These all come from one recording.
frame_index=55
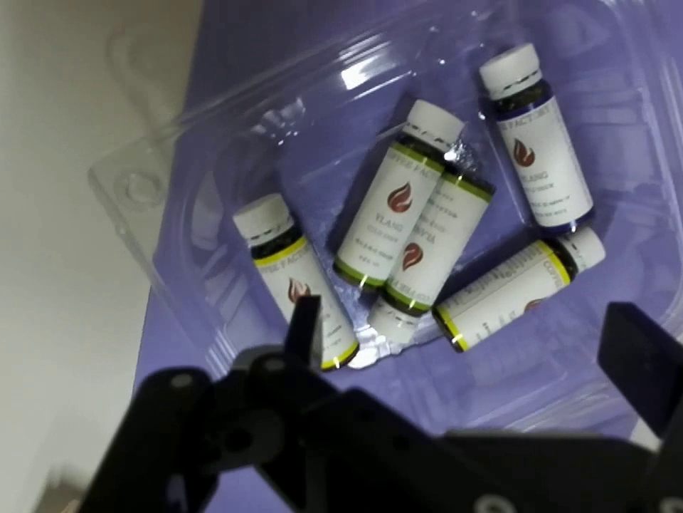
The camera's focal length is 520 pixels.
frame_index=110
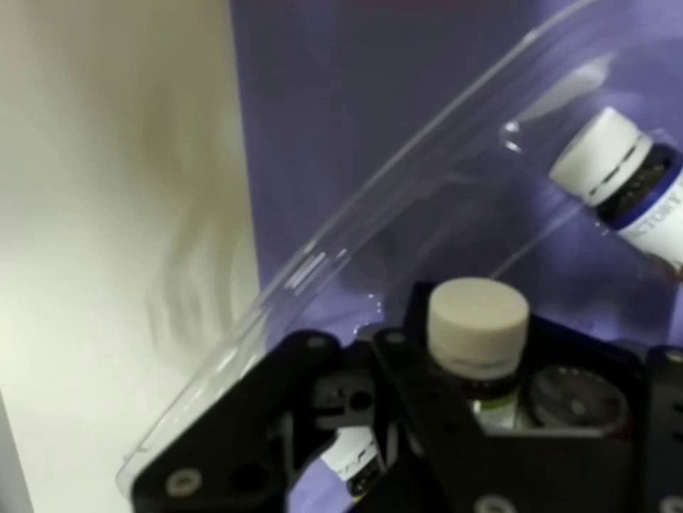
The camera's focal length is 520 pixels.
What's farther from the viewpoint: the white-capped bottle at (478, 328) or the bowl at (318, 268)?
the bowl
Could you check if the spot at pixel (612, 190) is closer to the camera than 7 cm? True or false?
false
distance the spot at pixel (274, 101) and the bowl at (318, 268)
5.4 cm
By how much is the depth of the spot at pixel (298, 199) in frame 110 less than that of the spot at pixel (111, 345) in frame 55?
7.5 cm
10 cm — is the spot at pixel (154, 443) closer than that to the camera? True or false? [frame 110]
false
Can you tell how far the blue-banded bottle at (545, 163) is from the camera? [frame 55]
20.9 cm
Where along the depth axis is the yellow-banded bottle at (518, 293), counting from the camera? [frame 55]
22.4 cm
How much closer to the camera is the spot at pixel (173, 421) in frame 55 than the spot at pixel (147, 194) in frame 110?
8.3 cm
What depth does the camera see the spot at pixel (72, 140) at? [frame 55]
21.6 cm
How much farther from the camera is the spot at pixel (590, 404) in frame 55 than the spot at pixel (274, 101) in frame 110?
10.7 cm
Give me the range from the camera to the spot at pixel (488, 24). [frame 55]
21.2 cm
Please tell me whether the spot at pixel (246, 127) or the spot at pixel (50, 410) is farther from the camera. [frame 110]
the spot at pixel (50, 410)
